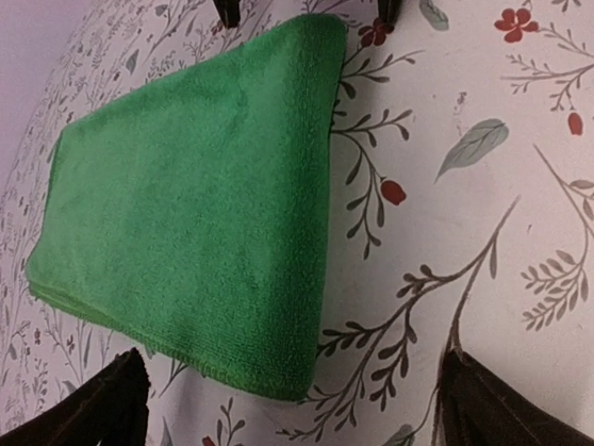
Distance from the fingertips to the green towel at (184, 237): 3.3 in.
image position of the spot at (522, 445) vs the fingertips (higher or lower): Lower.
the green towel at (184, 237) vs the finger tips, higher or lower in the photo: Higher.
